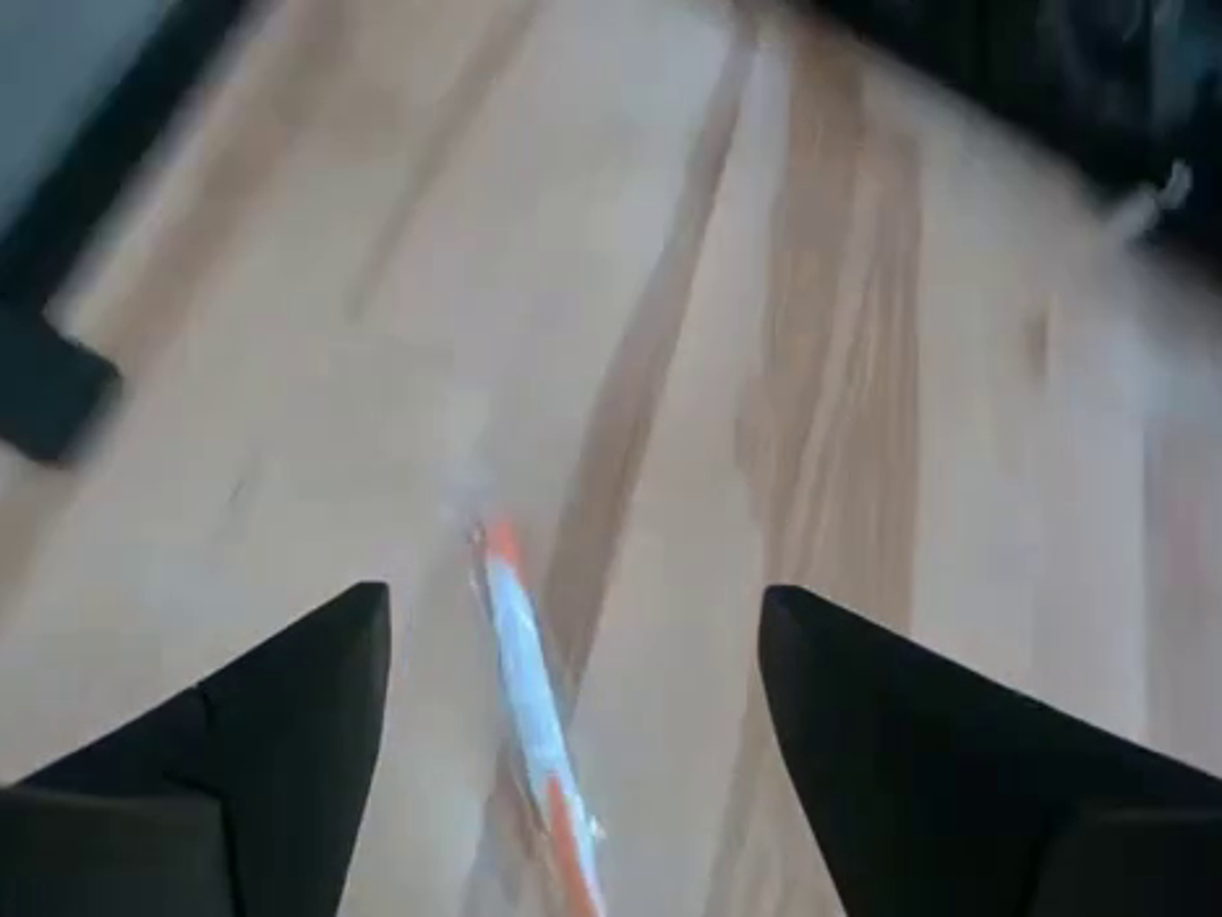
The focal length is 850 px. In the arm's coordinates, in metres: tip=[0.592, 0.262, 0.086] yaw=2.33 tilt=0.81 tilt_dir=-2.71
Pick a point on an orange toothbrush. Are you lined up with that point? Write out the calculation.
Orange toothbrush: pixel (536, 693)
Going straight down, the gripper lands at: (417, 705)
Gap right in the picture ≈ 0.027 m
Gap up in the picture ≈ 0.004 m
Picture right, in the arm's axes = (cos(yaw), sin(yaw)) = (cos(2.33), sin(2.33)) = (-0.688, 0.725)
Picture up, in the arm's axes = (-sin(yaw), cos(yaw)) = (-0.725, -0.688)
Move = gap right * picture right + gap up * picture up = 0.027 * (-0.688, 0.725) + 0.004 * (-0.725, -0.688) = (-0.021, 0.017) m
Goal = tip + move = (0.592, 0.262) + (-0.021, 0.017) = (0.571, 0.279) m
Distance to move = sqrt((-0.021)^2 + 0.017^2) = 0.027 m
Lined up (within 0.02 m)? 0.027 >= 0.02, so no
